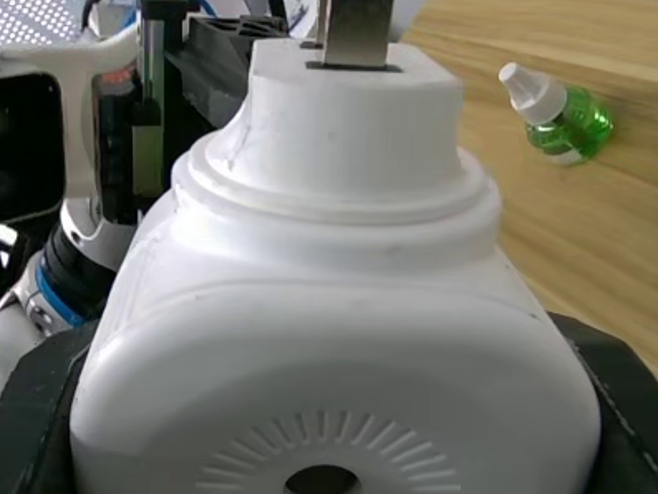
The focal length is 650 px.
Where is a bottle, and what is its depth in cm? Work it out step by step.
Pixel: (567, 123)
Edges: (507, 64), (596, 153)
Size in pixels = sqrt((596 - 507)**2 + (153 - 64)**2) = 126 px
Actual size ~ 7.9 cm
Depth = focal length * actual size / size in pixels = 650 * 7.9 / 126 = 40.8 cm
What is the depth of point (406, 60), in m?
0.072
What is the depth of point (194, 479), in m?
0.069
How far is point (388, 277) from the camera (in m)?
0.064
